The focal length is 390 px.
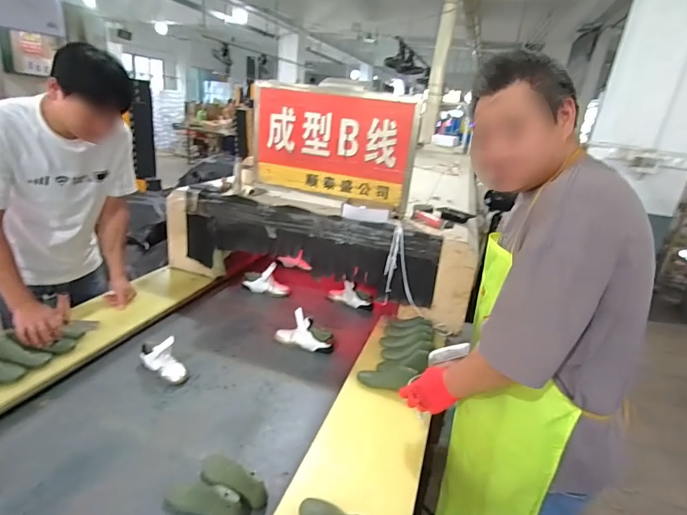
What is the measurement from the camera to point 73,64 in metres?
1.108

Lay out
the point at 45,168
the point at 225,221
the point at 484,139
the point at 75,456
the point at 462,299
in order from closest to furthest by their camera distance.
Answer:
the point at 484,139 < the point at 75,456 < the point at 45,168 < the point at 462,299 < the point at 225,221

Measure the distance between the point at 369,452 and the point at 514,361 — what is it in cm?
43.3

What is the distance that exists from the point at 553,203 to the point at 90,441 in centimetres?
117.2

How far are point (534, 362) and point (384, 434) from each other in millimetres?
461

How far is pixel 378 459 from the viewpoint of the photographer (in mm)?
930

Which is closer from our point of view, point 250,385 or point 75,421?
point 75,421

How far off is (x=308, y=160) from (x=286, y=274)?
60.2cm

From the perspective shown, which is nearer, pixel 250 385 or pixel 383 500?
pixel 383 500

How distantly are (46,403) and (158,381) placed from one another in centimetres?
27.5

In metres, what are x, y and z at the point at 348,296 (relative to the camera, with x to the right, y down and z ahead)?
(0.021, 0.172, 1.750)

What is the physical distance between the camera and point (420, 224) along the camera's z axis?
1.601 meters

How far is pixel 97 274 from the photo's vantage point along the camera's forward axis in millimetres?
1560

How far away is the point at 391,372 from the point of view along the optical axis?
46.91 inches

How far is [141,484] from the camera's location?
2.907 feet

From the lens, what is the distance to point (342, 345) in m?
1.516

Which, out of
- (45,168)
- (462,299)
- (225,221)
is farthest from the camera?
(225,221)

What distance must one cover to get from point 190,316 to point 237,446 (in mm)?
649

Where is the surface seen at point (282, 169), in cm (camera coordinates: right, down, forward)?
(-27.0, -38.8, 173.4)

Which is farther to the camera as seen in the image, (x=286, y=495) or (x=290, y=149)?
(x=290, y=149)

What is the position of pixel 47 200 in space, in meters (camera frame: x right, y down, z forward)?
(-0.916, -0.176, 1.225)

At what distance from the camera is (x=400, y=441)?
3.202 ft

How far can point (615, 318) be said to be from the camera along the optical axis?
2.304 feet
